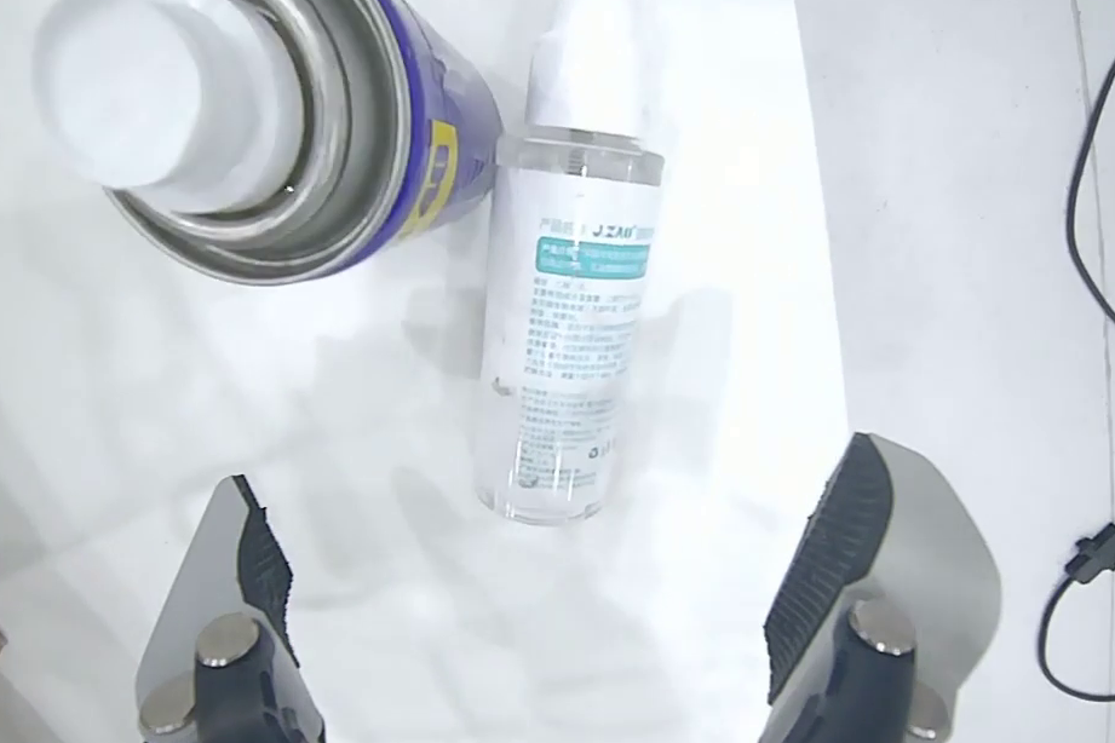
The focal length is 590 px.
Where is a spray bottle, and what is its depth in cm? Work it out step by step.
Location: (576, 189)
Edges: (493, 204), (656, 220)
Size in the image = √((656 - 493)² + (220 - 204)²) = 164 px
Physical size ≈ 4.0 cm
Distance from the camera = focal length × physical size / size in the image = 590 × 4.0 / 164 = 14.4 cm
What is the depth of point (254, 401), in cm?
19.0
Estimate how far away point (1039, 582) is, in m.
0.850
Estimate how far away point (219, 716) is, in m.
0.068
